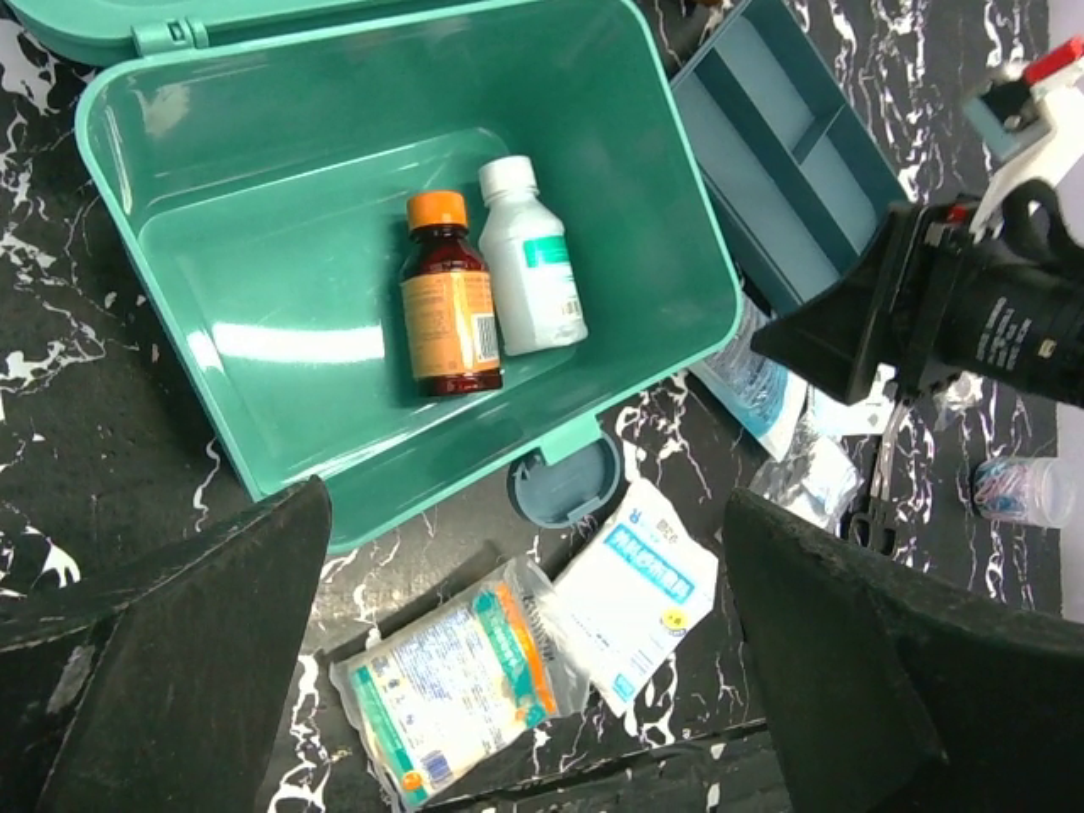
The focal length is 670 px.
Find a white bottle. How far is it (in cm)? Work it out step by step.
Location: (539, 312)
Edge pixels: (503, 158), (547, 348)
Size in pixels = sqrt((547 - 503)^2 + (348 - 158)^2) = 195 px
True size: about 9.9 cm
Depth = focal length * true size / size in pixels = 670 * 9.9 / 195 = 34.0 cm
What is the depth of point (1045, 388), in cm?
28.9
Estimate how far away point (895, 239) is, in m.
0.30
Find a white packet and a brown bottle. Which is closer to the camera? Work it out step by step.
White packet: pixel (637, 588), depth: about 39.2 cm
Brown bottle: pixel (446, 283), depth: about 31.2 cm
Depths: 31.2 < 39.2
Closer to the camera: brown bottle
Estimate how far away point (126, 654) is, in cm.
7.6
